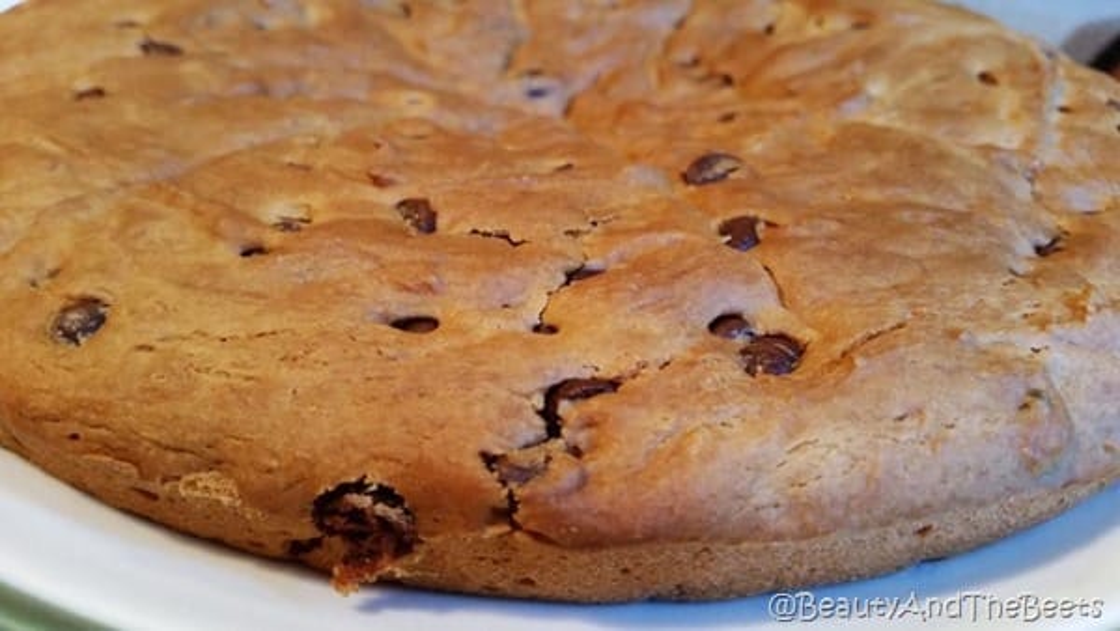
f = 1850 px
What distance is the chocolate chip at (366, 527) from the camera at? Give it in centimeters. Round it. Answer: 24 centimeters
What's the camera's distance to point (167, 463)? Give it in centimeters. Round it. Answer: 24 centimeters
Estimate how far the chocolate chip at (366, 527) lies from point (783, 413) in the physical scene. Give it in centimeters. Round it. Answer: 6 centimeters
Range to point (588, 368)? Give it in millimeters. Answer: 244 millimeters
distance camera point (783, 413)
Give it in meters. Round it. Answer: 0.24 meters
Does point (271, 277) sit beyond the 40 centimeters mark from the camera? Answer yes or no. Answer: No
